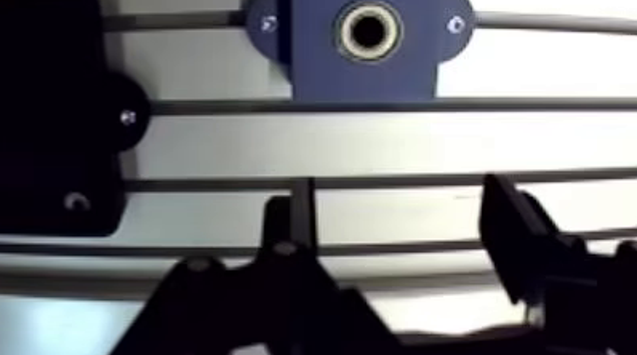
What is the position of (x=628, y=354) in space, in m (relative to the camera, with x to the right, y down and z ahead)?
(0.074, 0.043, 0.129)

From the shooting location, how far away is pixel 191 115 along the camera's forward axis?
33.6 centimetres

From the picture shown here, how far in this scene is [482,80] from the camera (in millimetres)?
336

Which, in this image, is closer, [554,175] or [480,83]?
[480,83]

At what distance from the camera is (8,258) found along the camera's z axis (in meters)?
0.38

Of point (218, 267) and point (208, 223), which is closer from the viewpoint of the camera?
point (218, 267)

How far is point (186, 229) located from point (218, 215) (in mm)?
23

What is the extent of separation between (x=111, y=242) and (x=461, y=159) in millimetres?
224

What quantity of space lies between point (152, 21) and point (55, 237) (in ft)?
0.48

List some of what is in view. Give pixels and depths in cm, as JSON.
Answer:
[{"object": "blue housing", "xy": [367, 29], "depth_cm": 29.4}]

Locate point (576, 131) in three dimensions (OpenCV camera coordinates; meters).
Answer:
(0.161, -0.026, 0.357)

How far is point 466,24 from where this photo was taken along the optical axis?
0.31m

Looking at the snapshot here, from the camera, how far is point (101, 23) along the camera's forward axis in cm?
30.5

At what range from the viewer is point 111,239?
1.229ft

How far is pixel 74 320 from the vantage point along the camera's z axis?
39.3 centimetres

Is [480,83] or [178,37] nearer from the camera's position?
[178,37]

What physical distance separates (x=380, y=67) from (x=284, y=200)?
0.15 m

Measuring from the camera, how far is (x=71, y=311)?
0.39 m
